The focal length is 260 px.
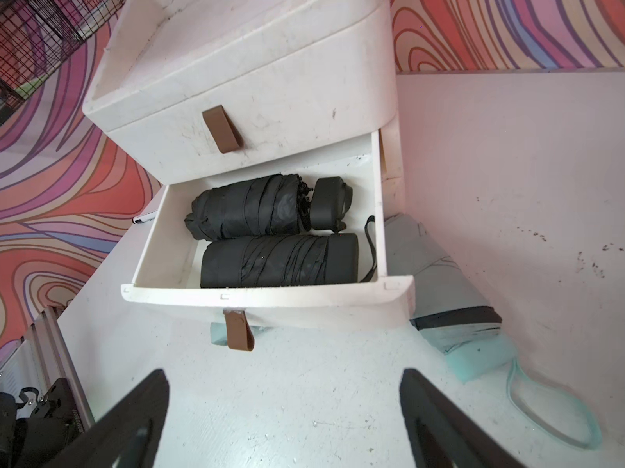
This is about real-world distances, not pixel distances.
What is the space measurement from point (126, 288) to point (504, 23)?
581 mm

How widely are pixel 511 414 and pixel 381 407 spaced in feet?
0.336

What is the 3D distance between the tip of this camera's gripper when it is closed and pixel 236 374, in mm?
267

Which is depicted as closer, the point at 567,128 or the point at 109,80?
the point at 109,80

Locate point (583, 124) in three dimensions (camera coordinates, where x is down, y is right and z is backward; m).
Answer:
(-0.117, 0.306, -0.333)

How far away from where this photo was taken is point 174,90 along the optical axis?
8.03 inches

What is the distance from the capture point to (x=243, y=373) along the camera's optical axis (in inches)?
12.53

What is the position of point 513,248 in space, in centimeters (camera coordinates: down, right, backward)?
(1.4, 20.4, -29.4)

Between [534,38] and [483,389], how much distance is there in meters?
0.435

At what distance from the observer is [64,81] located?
458 millimetres

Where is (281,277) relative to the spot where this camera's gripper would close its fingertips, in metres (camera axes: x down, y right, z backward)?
(-0.014, -0.020, -0.141)

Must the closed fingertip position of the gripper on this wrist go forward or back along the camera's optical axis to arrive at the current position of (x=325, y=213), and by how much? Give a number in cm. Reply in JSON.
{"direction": "forward", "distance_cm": 14.7}

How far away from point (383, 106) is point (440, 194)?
17.8 cm

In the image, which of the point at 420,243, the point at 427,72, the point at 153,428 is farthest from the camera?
the point at 427,72

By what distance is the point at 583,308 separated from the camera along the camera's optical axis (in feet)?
0.833

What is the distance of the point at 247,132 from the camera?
0.741 feet

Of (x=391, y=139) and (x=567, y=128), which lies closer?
(x=391, y=139)

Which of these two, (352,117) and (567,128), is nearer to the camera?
(352,117)

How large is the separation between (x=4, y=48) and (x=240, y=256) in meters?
0.531

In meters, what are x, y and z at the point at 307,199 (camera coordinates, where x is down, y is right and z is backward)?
(-0.034, -0.007, -0.274)

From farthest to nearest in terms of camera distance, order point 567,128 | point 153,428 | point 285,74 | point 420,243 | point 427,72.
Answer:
point 427,72, point 567,128, point 420,243, point 285,74, point 153,428

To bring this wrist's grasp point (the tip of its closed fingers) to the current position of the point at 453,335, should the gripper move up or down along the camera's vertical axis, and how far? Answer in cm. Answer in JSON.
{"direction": "down", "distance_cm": 3.1}

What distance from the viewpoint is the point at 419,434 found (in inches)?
3.48

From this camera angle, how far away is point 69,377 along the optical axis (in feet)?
1.335

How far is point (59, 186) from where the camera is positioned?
493mm

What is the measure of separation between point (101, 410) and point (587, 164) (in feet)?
2.230

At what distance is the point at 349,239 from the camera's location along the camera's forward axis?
24.1 cm
